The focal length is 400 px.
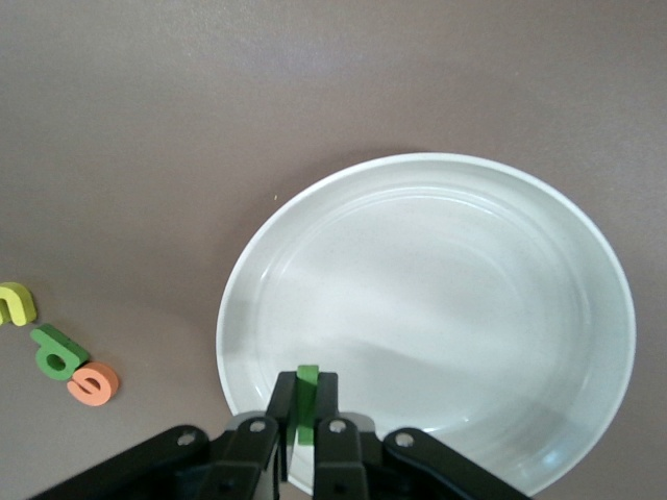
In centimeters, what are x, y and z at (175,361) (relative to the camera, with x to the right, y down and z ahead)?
(-9.4, 6.5, 23.5)

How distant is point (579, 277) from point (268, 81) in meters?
0.173

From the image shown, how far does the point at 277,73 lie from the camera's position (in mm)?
189

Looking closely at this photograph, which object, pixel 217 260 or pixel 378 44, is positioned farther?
pixel 217 260

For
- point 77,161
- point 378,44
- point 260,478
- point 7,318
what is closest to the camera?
point 260,478

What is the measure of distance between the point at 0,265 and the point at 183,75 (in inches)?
6.04

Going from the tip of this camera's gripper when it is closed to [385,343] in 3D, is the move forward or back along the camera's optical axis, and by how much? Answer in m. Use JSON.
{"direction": "forward", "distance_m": 0.053}

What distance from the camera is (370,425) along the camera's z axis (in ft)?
0.500

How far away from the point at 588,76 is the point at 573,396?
15.5 cm

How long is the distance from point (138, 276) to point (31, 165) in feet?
0.258

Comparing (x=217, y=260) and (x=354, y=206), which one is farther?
(x=217, y=260)

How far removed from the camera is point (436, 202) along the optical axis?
0.191m

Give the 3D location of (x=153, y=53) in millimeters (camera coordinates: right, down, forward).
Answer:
(-87, -95, 191)

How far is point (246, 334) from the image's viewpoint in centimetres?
20.7

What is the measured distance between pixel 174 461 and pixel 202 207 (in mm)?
134

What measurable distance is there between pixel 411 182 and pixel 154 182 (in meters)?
0.130

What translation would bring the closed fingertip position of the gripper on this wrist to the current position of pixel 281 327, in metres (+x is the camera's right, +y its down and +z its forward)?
(-0.018, -0.019, 0.052)

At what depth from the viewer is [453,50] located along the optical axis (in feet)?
0.593

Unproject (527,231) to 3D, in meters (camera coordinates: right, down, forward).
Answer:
(0.090, -0.009, 0.189)

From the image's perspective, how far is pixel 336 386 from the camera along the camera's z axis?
0.145m

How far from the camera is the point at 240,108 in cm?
19.4

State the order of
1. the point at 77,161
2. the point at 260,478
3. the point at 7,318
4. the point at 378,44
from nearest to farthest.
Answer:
the point at 260,478 → the point at 378,44 → the point at 77,161 → the point at 7,318

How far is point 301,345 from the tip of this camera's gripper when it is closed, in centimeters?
5.7

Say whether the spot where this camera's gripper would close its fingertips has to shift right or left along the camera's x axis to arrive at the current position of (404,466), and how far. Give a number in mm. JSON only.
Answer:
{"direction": "right", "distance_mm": 28}

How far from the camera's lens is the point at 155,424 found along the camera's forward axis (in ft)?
0.815

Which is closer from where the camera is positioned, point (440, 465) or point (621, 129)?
point (440, 465)

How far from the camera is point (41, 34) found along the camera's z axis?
0.631 ft
